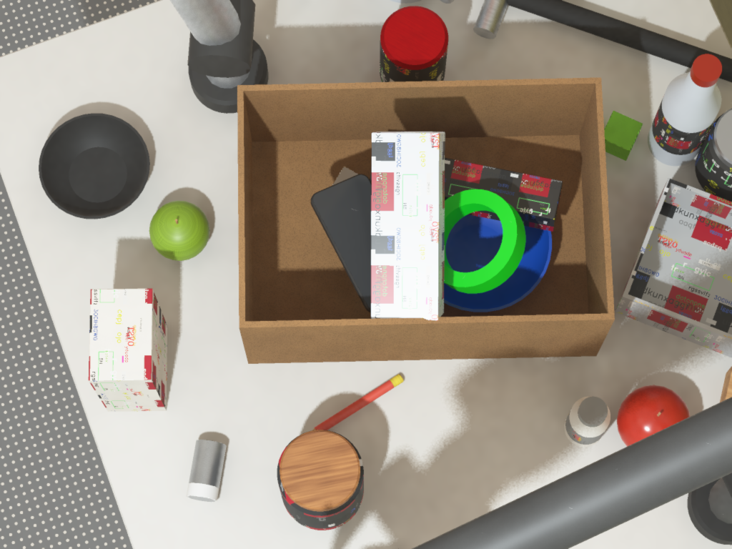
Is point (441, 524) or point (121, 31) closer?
point (441, 524)

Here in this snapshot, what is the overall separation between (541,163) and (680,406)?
0.32 metres

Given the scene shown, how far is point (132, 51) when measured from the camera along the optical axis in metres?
2.33

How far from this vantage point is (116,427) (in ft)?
7.28

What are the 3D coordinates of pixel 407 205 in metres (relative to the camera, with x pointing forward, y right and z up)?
(2.068, 0.042, 0.070)

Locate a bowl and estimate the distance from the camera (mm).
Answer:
(94,166), 2291 mm

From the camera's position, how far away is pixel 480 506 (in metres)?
2.20

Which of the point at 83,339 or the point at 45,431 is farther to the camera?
the point at 45,431

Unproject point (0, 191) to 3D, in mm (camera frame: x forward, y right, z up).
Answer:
(3191, -569, 128)

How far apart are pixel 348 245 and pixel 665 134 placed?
1.204 feet

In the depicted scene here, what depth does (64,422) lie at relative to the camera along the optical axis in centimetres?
309.8

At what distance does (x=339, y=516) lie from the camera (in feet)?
6.93

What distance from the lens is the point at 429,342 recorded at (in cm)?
215.8

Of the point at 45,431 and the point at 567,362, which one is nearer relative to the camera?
the point at 567,362

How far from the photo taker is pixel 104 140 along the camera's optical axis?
2.29 m

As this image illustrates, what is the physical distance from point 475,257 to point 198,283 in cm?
30.7

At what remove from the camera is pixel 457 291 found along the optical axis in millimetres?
2245

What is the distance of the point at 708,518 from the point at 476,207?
409 mm
